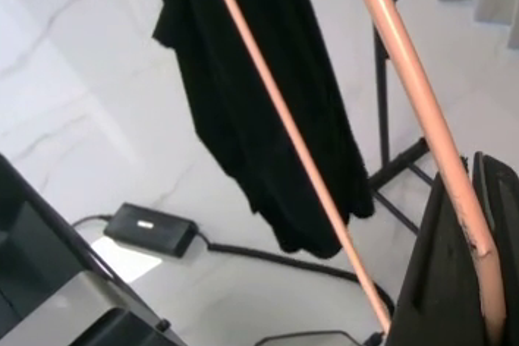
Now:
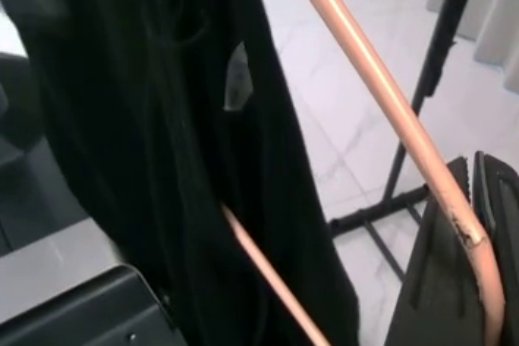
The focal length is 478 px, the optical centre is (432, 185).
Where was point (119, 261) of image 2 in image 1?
[112, 303]
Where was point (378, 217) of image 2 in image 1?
[383, 183]
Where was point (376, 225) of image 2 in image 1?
[382, 191]
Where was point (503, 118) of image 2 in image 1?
[482, 52]
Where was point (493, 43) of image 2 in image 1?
out of view
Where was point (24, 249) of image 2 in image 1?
[31, 315]
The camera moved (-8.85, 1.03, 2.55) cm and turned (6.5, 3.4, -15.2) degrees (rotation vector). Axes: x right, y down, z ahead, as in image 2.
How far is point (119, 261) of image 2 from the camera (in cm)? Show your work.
In image 1: (112, 303)
Lens distortion: too large to triangulate
Estimated depth ≈ 35.3 cm
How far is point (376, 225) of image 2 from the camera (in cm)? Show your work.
In image 1: (382, 191)
Lens distortion: small
Corrected for the turn = (382, 191) rotated by (-6.5, -3.4, 15.2) degrees = (346, 228)
Parallax in x = 346 − 376 = -30 px
Pixels from centre = 346 − 432 = -86 px
Depth = (focal length × move right − pixels from centre × move ahead) ÷ parallax = (478 × (-8.85) − (-86) × 2.55) ÷ (-30) = (-4230.3 − (-219.3)) ÷ (-30) = -4011 ÷ (-30) = 133.7 cm
